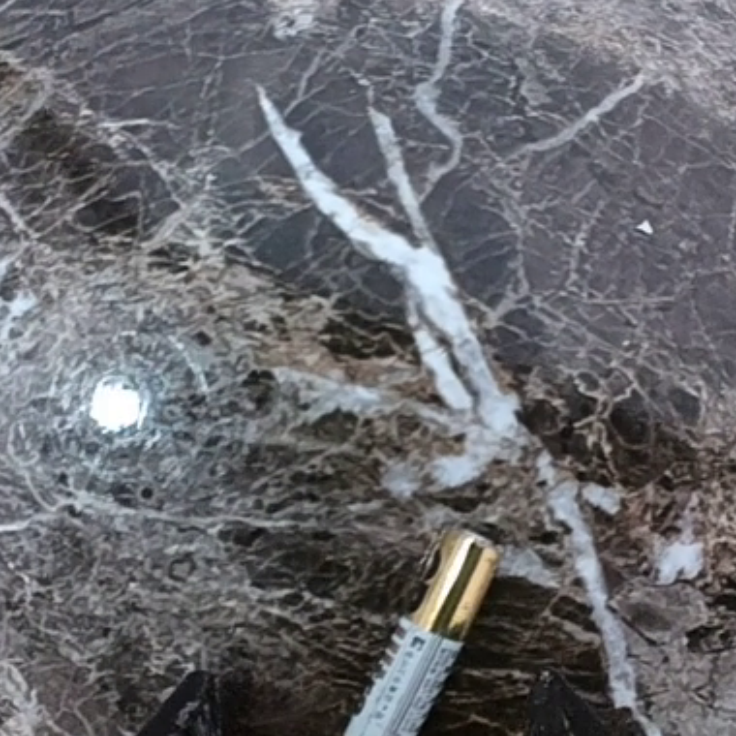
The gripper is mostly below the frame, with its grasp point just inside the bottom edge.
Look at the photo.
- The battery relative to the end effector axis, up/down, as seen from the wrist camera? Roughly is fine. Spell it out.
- Eleven millimetres up
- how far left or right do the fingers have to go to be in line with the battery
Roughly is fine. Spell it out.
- Eight millimetres right
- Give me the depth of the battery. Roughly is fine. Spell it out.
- Ninety-two millimetres
